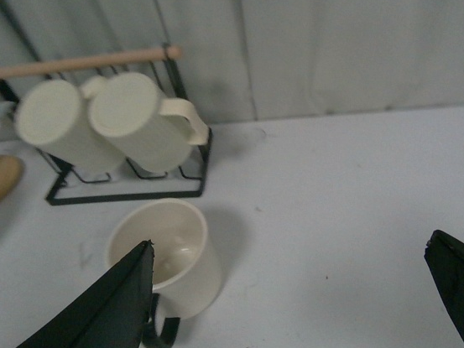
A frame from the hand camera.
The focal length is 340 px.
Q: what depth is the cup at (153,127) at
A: 33 cm.
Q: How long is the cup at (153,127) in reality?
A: 12 cm.
